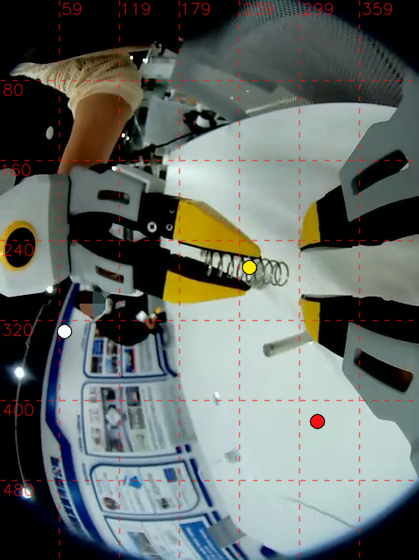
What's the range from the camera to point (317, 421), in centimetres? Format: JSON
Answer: {"value_cm": 12.8}
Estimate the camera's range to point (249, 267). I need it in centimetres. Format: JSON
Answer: {"value_cm": 9.9}
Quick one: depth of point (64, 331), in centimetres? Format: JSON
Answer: {"value_cm": 201.8}
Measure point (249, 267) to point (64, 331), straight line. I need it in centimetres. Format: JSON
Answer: {"value_cm": 306.5}
